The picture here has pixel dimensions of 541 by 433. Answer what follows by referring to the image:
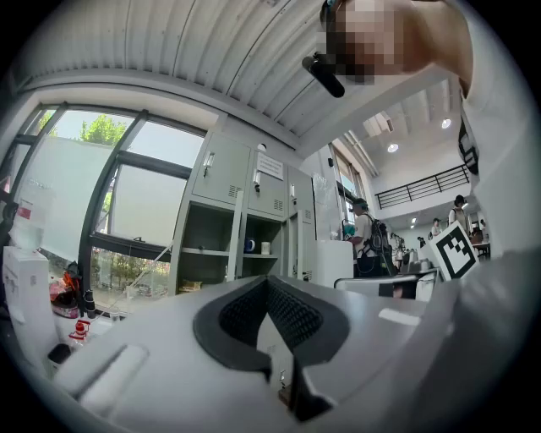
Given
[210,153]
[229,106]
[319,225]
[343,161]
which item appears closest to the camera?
[210,153]

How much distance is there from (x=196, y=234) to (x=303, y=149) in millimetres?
1868

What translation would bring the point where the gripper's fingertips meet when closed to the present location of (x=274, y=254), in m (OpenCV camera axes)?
(0.027, 0.201, 0.663)

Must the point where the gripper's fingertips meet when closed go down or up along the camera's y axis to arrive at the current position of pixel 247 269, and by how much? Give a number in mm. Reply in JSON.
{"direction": "down", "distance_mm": 403}

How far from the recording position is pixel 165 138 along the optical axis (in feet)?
3.715

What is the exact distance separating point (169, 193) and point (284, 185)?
1.157 m

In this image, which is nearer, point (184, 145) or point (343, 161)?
point (184, 145)

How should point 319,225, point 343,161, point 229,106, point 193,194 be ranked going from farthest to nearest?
point 343,161, point 229,106, point 319,225, point 193,194

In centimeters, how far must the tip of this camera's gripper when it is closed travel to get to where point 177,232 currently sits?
50.8

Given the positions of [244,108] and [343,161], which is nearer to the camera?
[244,108]

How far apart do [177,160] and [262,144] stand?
3.329 feet

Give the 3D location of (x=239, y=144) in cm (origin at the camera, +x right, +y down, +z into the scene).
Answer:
(-18.2, -44.1, 73.3)

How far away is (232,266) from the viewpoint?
1.108ft

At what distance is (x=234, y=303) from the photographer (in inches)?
2.62

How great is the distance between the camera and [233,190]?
64.2 cm

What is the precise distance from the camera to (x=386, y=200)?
16.717ft

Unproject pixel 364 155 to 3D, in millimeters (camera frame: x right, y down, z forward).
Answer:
(4469, -2752, 4801)

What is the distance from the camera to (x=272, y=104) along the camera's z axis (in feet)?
4.516

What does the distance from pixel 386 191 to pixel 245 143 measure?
752.8cm

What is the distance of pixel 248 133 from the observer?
4.826 feet

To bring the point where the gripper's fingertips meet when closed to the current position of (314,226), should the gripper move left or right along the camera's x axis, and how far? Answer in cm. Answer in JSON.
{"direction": "right", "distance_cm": 35.8}

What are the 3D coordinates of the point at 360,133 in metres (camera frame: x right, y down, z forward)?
(3.666, -3.240, 3.932)

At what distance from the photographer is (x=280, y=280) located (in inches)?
4.00

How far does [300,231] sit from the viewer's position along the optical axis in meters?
0.542

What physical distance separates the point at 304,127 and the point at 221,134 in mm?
1579

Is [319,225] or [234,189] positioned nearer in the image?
[234,189]

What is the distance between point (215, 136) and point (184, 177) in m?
0.818
